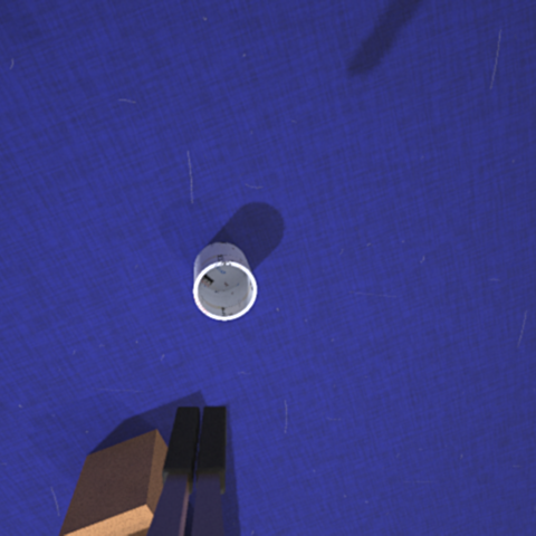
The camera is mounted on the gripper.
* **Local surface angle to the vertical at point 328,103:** 90°
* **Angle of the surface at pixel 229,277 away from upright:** 90°
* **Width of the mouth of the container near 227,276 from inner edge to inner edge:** 0.03 m
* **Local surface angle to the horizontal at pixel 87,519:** 89°
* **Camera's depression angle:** 68°
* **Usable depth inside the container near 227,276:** 0.04 m
